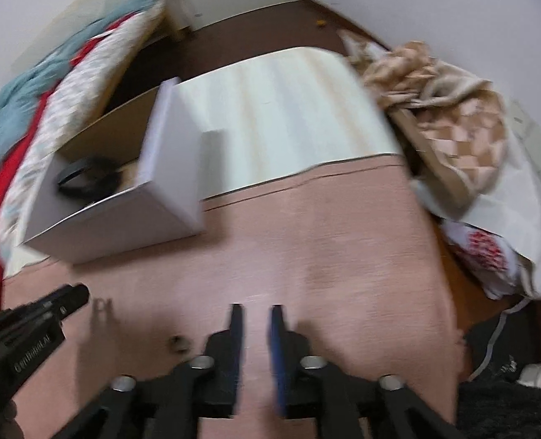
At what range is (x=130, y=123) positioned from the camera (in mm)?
207

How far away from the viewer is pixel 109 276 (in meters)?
0.188

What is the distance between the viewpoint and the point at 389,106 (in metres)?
0.456

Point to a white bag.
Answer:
(507, 222)

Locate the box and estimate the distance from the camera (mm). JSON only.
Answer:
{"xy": [112, 222], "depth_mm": 150}

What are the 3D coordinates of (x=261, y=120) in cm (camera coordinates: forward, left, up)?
(22.4, 0.7, 9.1)

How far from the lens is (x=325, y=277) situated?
0.148 m

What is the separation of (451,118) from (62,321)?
2.504 ft

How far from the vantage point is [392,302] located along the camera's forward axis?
0.433 feet

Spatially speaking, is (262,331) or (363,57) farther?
(363,57)

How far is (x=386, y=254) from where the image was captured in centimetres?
14.6

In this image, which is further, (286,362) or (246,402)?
(246,402)

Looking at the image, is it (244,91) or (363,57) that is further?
(363,57)

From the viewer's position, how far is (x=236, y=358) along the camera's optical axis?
80mm

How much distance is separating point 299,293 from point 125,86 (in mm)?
1939

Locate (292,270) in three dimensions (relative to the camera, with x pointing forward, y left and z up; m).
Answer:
(0.155, -0.013, -0.031)

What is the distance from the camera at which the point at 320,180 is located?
7.06 inches

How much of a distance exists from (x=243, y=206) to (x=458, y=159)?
18.77 inches

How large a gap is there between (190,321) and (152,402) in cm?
10.0
